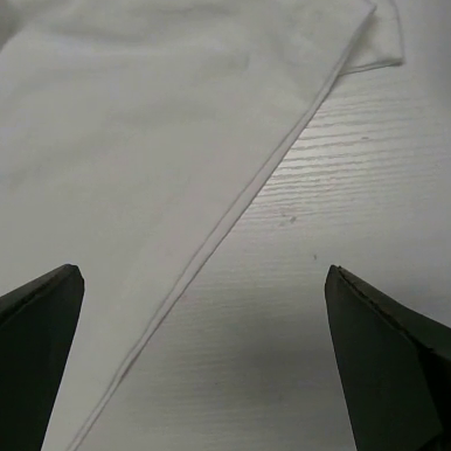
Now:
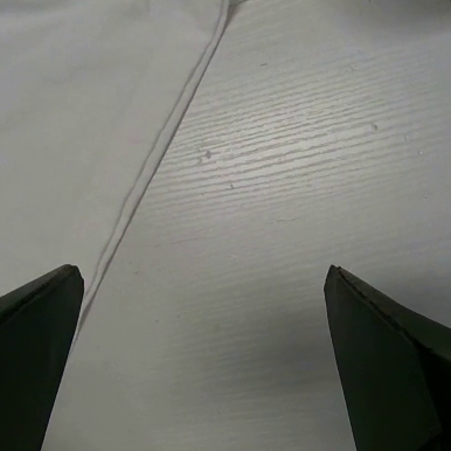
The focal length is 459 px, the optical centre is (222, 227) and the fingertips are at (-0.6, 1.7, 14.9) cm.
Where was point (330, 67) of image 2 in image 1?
[434, 151]
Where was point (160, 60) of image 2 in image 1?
[252, 118]
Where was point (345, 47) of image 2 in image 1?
out of view
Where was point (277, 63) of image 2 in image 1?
[378, 139]
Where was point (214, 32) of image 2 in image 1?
[313, 101]
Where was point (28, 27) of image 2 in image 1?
[112, 59]
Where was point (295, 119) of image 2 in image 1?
[390, 199]
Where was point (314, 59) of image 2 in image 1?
[419, 141]
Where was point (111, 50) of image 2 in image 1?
[200, 99]
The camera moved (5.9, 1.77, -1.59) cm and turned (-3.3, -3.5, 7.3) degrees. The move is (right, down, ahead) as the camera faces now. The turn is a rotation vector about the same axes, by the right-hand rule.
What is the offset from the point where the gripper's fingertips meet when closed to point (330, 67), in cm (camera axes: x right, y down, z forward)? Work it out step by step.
Match in image 1: (434, 151)
Lens distortion: small
Without the rotation = (434, 151) rotated by (3.3, 3.5, -7.3) degrees = (458, 91)
Parallax in x = 458 - 330 = 128 px
Pixels from centre = 458 - 222 = 236 px
Depth = (focal length * move right - pixels from centre * move ahead) / parallax = (459 * 5.9 - 236 * (-1.59)) / 128 = (2708.1 - (-375.24)) / 128 = 3083.34 / 128 = 24.1 cm
Right of the camera = (x - centre x) * depth / focal length = (330 - 222) * 24.1 / 459 = 5.7 cm
Down from the camera = (y - centre y) * depth / focal length = (67 - 227) * 24.1 / 459 = -8.4 cm
Offset = (right, down, depth) - fingertips = (5.7, -8.4, 24.1) - (-0.6, 1.7, 14.9) = (6.3, -10.1, 9.2) cm
Between the fingers? no
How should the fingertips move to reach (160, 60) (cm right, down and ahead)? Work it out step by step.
Match in image 1: (252, 118)
Lens distortion: small
Without the rotation = (252, 118) rotated by (3.3, 3.5, -7.3) degrees = (265, 84)
Parallax in x = 265 - 160 = 105 px
Pixels from centre = 265 - 222 = 43 px
Depth = (focal length * move right - pixels from centre * move ahead) / parallax = (459 * 5.9 - 43 * (-1.59)) / 105 = (2708.1 - (-68.37)) / 105 = 2776.47 / 105 = 26.4 cm
Right of the camera = (x - centre x) * depth / focal length = (160 - 222) * 26.4 / 459 = -3.6 cm
Down from the camera = (y - centre y) * depth / focal length = (60 - 227) * 26.4 / 459 = -9.6 cm
Offset = (right, down, depth) - fingertips = (-3.6, -9.6, 26.4) - (-0.6, 1.7, 14.9) = (-3.0, -11.3, 11.5) cm
Between the fingers? no
